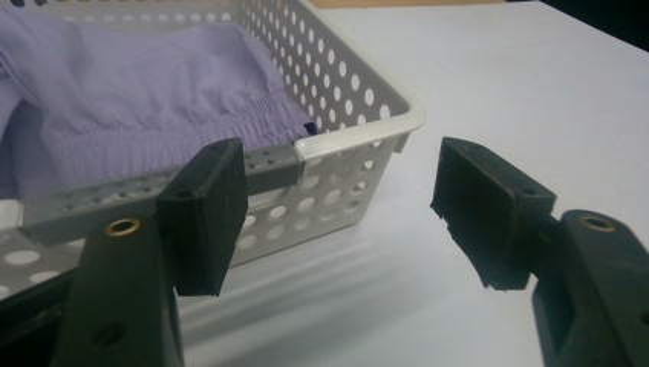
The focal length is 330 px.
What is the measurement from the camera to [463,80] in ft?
1.195

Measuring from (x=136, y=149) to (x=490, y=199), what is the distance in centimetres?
16.0

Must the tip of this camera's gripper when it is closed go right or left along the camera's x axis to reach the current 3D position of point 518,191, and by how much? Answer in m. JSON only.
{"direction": "right", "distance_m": 0.040}

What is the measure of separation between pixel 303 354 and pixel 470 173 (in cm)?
10.9

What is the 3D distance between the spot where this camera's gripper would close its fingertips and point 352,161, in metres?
0.039

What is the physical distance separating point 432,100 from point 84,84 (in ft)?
0.907

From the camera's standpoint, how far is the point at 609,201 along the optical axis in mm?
254

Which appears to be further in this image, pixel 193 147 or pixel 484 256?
pixel 193 147

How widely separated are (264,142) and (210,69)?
83 mm

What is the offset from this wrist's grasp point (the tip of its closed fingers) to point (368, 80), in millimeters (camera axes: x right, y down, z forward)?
(17, -48, 61)

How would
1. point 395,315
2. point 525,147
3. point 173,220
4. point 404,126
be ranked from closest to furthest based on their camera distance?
point 173,220 → point 404,126 → point 395,315 → point 525,147

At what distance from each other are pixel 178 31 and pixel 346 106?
0.225 m

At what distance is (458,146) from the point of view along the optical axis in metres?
0.099

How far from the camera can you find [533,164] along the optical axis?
0.272 m

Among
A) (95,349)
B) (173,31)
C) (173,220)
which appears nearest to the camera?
(95,349)

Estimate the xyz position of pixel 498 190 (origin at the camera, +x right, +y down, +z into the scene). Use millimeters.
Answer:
(42, 2, 80)

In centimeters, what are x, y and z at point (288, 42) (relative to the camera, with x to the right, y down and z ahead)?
(-2.7, -10.6, 24.8)

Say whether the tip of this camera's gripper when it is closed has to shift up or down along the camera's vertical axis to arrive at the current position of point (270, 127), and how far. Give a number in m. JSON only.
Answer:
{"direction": "up", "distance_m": 0.030}

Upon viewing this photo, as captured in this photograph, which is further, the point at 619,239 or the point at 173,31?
the point at 173,31

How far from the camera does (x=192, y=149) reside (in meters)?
0.181

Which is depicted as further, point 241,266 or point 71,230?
point 241,266

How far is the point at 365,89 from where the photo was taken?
0.173 metres

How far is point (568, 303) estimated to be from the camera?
0.211ft

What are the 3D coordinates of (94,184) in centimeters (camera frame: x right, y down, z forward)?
(-6.6, 0.0, 9.4)

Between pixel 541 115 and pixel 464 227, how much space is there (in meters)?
0.311

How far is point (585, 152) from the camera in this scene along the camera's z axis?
29.9 cm

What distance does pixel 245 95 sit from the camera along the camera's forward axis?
21.7 centimetres
